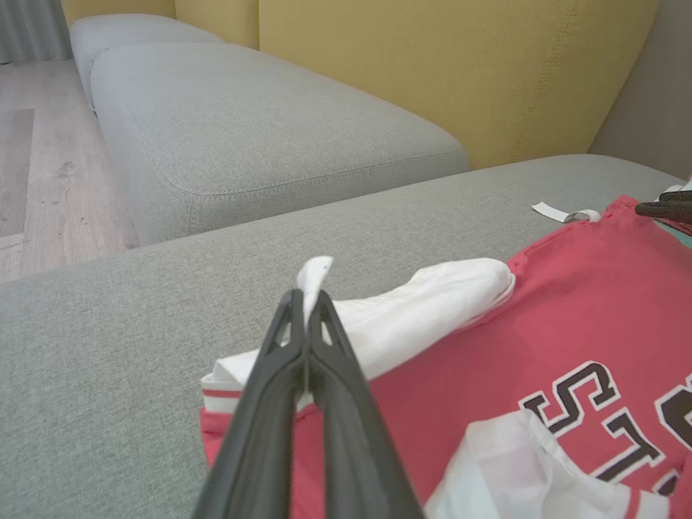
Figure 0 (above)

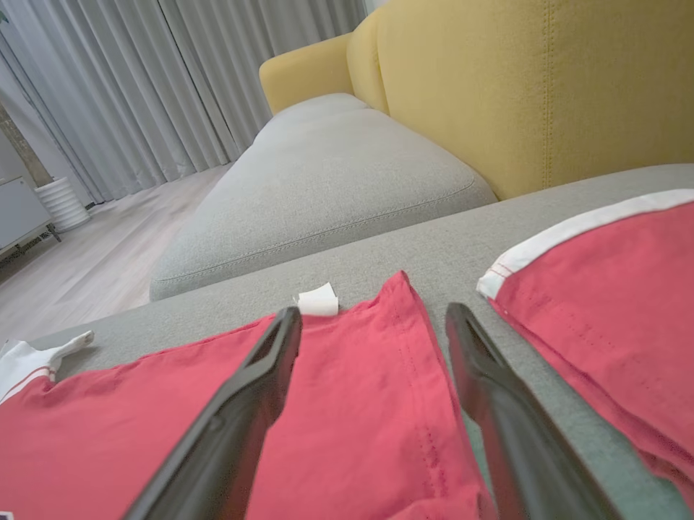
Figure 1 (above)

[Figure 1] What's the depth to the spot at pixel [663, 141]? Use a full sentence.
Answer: The camera's distance to the spot at pixel [663, 141] comes out to 42.1 centimetres.
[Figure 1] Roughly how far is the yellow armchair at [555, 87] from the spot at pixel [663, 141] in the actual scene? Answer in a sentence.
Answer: The distance separating the yellow armchair at [555, 87] and the spot at pixel [663, 141] is roughly 15.9 centimetres.
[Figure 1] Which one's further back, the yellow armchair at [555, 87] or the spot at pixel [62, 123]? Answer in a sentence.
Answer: Looking at the yellow armchair at [555, 87] and the spot at pixel [62, 123], the one further back is the spot at pixel [62, 123].
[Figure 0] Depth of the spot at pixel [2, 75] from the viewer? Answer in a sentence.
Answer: The scene depth at the spot at pixel [2, 75] is 197.6 centimetres.
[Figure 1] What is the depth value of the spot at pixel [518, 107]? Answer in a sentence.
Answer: Along the camera's viewing axis, the spot at pixel [518, 107] is 46.1 centimetres out.
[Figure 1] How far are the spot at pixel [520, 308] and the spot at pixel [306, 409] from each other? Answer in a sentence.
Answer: The direct distance between the spot at pixel [520, 308] and the spot at pixel [306, 409] works out to 11.9 centimetres.
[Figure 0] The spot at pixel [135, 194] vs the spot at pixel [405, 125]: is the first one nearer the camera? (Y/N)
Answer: Y.
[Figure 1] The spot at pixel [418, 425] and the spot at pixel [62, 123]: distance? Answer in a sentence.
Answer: Between the spot at pixel [418, 425] and the spot at pixel [62, 123], the distance is 418.8 centimetres.
